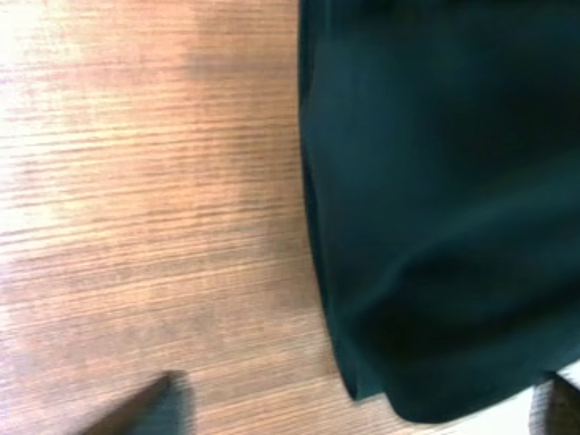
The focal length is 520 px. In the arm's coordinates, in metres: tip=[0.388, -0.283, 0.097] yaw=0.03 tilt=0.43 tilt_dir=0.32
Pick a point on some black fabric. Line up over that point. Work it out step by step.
Black fabric: at (515, 69)
Spot straight below the gripper: (245, 214)
Error right in the image ≈ 0.101 m
Error up in the image ≈ 0.051 m
Image right, in the arm's axes = (cos(yaw), sin(yaw)) = (cos(0.03), sin(0.03)) = (1.000, 0.030)
Image up, in the arm's axes = (-sin(yaw), cos(yaw)) = (-0.030, 1.000)
Move = error right · image right + error up · image up = 0.101 · (1.000, 0.030) + 0.051 · (-0.030, 1.000) = (0.099, 0.054) m
Target = tip + move = (0.388, -0.283) + (0.099, 0.054) = (0.487, -0.229) m
Distance to move = √(0.099² + 0.054²) = 0.113 m
Lined up to begin with (within 0.02 m)? 0.113 ≥ 0.02, so no
